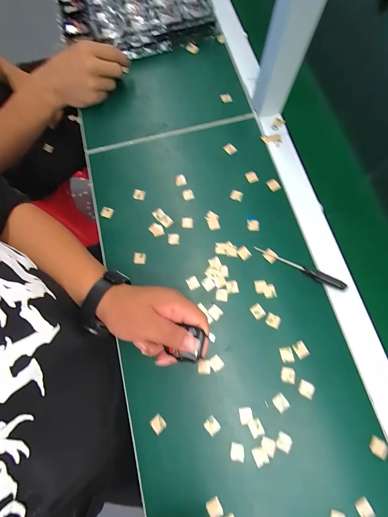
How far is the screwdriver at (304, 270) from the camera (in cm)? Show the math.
Opposite edges: (253, 247), (346, 288)
Real span across the view ~ 14.3 cm
Apparent span = sqrt((346 - 253)**2 + (288 - 247)**2) = 102 px
Focal length ~ 240 px
Distance = focal length * real span / apparent span = 240 * 14.3 / 102 = 33.6 cm
